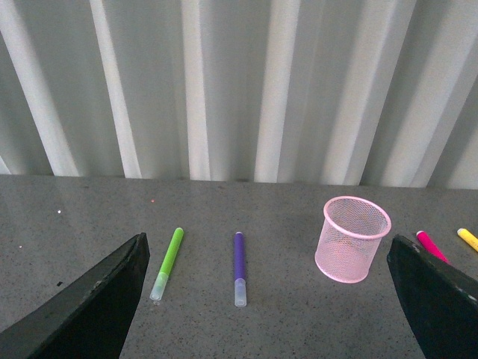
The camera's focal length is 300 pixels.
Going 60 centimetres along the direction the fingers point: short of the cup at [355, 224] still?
no
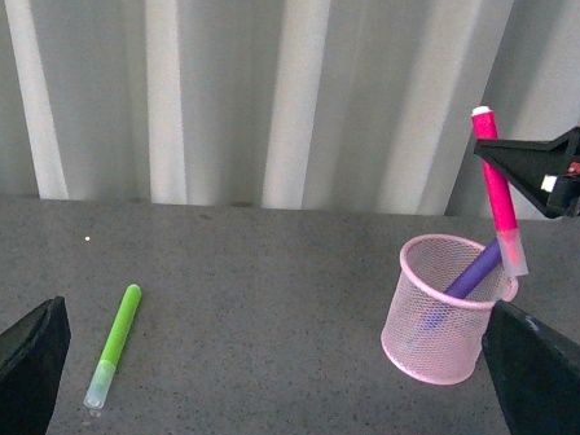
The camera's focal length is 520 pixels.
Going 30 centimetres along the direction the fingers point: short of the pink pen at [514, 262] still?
no
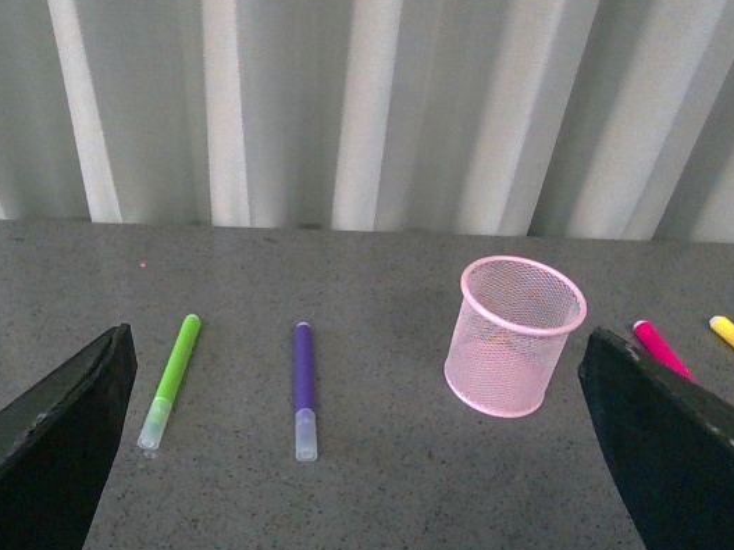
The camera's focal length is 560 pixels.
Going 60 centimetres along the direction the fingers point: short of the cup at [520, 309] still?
no
